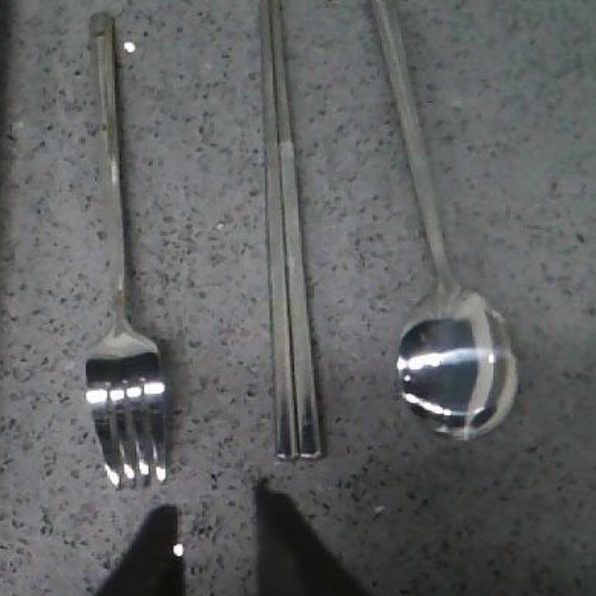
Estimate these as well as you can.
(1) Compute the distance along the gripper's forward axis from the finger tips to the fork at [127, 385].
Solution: 12.0 cm
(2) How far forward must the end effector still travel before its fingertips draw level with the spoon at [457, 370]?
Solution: 12.0 cm
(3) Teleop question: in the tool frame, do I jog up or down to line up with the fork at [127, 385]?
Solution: down
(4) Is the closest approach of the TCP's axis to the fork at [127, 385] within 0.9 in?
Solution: no
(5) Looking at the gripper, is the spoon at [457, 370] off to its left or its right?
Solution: right
